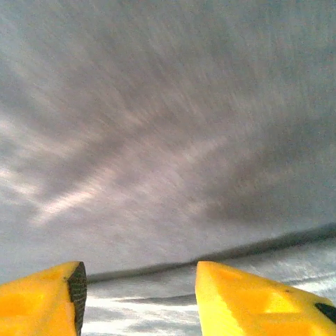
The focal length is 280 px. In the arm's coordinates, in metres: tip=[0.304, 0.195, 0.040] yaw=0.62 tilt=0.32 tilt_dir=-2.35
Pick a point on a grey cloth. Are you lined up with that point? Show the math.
Grey cloth: pixel (125, 140)
Where the gripper would land: (159, 226)
Error right in the picture ≈ -0.014 m
Error up in the picture ≈ 0.037 m
Picture right, in the arm's axes = (cos(yaw), sin(yaw)) = (cos(0.62), sin(0.62)) = (0.814, 0.581)
Picture up, in the arm's axes = (-sin(yaw), cos(yaw)) = (-0.581, 0.814)
Move = error right × picture right + error up × picture up = -0.014 × (0.814, 0.581) + 0.037 × (-0.581, 0.814) = (-0.033, 0.022) m
New position = tip + move = (0.304, 0.195) + (-0.033, 0.022) = (0.271, 0.217) m
Length of the move = √((-0.033)² + 0.022²) = 0.040 m
Lined up (within 0.02 m)? 0.040 ≥ 0.02, so no
